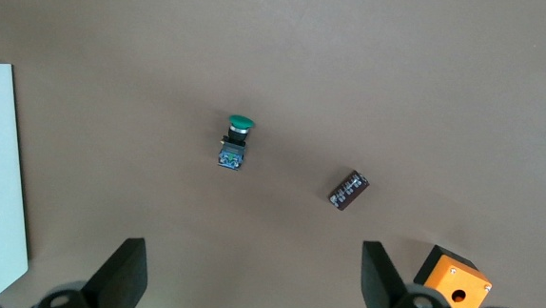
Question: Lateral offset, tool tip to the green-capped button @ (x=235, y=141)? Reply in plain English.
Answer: Approximately 5.7cm left.

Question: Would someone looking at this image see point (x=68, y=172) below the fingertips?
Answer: No.

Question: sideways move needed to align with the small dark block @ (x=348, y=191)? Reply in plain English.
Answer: 11.7cm right, more or less.

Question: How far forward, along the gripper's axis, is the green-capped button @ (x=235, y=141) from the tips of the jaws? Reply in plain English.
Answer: Around 40.1cm to go.

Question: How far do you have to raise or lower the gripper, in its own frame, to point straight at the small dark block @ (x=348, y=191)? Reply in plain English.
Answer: Move 10.3cm down.

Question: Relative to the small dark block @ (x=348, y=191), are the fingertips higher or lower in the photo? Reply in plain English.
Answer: In the photo, the fingertips appear lower than the small dark block @ (x=348, y=191).

